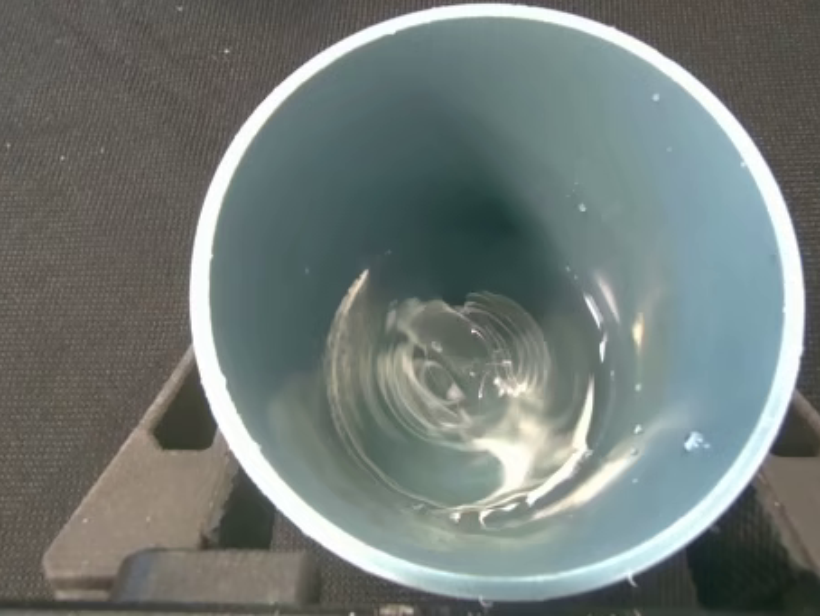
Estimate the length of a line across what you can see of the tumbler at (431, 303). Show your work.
Actual size ≈ 7.4 cm
Edge pixels: (190, 303), (802, 303)
Apparent size = 802 - 190 = 612 px
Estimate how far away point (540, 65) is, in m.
0.090
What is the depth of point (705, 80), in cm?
19.1
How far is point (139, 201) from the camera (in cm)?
18.4
